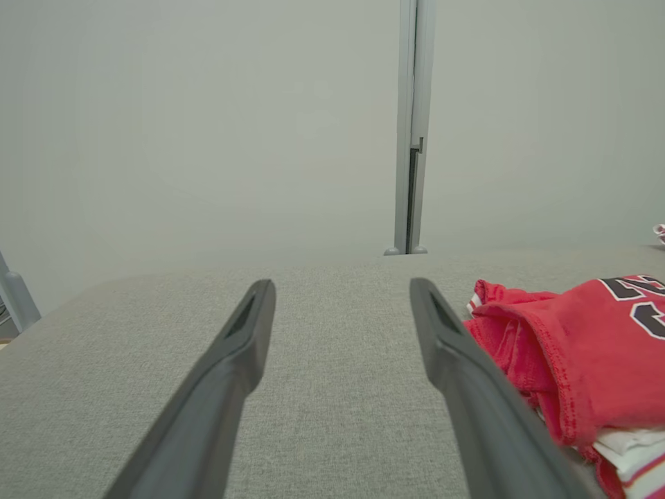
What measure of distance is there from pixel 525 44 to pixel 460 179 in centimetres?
29.7

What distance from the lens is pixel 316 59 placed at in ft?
2.312

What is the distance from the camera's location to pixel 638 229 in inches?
32.61

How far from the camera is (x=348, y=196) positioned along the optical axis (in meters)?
0.816

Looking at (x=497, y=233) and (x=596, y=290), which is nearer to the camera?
(x=596, y=290)

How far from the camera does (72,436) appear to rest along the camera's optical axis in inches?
9.66

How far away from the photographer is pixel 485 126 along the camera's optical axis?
75.0 centimetres

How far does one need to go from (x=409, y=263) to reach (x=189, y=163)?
56.4cm

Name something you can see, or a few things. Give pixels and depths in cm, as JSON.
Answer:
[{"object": "garment", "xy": [627, 360], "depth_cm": 21.7}]

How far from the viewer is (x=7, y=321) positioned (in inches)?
45.85

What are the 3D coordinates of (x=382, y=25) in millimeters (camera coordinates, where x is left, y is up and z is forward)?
(-100, 444, 682)

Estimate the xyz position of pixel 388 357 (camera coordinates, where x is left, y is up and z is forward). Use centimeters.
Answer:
(-4.9, -9.4, 28.9)

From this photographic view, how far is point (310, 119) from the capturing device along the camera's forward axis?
748mm

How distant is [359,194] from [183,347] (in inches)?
22.58

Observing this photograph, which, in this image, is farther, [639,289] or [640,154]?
[640,154]

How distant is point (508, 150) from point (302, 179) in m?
0.479

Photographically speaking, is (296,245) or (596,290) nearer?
(596,290)

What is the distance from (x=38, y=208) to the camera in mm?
813
